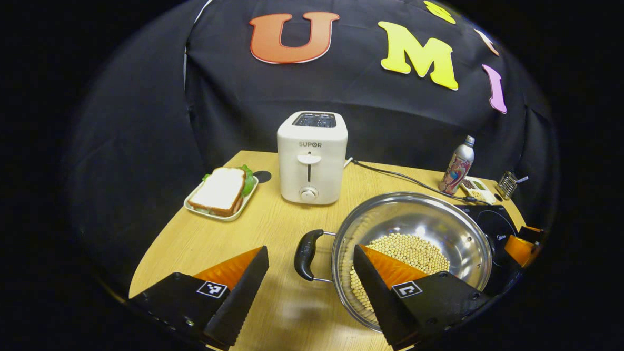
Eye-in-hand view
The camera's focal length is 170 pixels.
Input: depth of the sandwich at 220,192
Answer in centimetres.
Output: 28
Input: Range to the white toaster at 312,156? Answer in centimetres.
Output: 26
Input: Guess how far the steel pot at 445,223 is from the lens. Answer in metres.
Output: 0.23
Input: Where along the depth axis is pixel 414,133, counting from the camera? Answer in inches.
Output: 21
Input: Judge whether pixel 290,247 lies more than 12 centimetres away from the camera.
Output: Yes.
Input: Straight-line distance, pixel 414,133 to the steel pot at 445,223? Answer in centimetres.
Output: 44
